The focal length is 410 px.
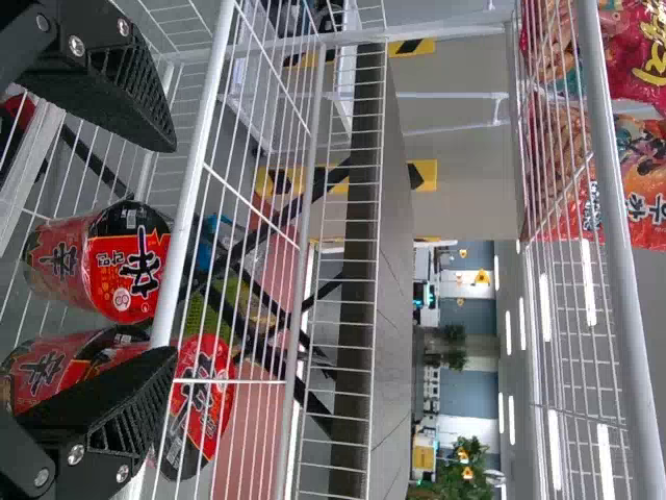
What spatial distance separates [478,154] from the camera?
1.592 meters

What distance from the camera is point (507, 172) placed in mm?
1542
